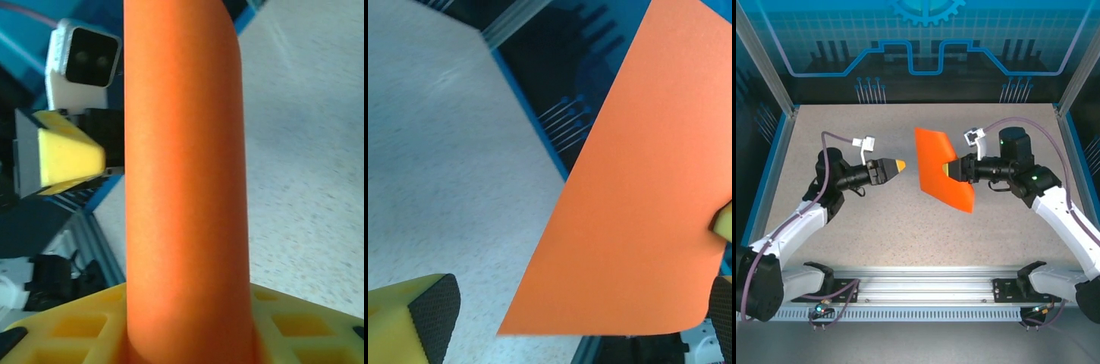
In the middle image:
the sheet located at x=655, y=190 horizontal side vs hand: Right
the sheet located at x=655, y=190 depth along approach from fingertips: 6.7 cm
